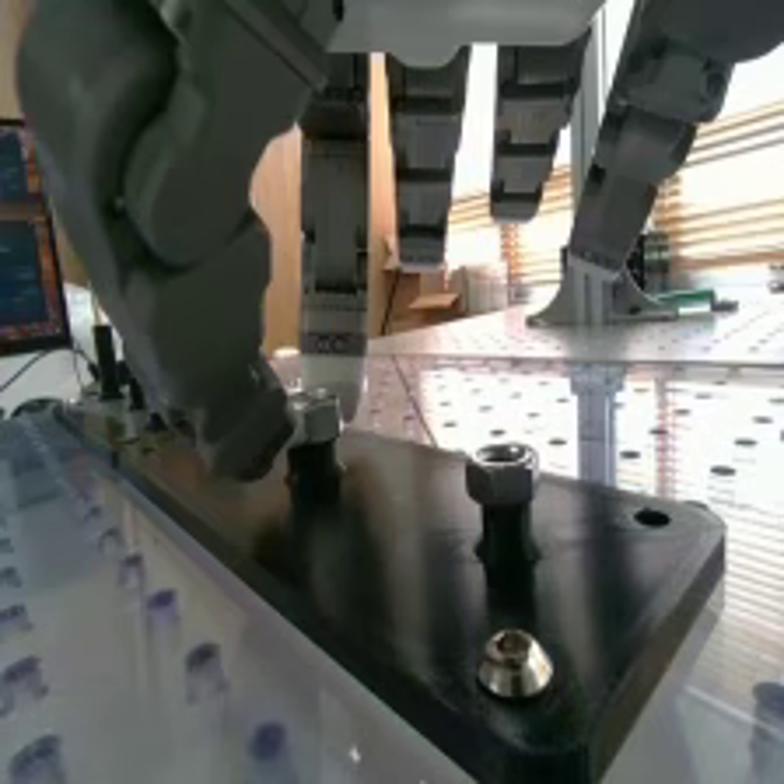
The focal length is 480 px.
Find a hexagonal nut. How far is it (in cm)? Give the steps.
Position in the image: (498, 474)
Opposite edges: (467, 476), (537, 476)
Size in pixels = 537 - 467 = 70 px
Real size ≈ 1.2 cm
Depth = focal length * real size / size in pixels = 480 * 1.2 / 70 = 8.2 cm
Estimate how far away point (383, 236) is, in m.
3.620
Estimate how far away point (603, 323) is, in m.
0.465
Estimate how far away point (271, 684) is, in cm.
7.7
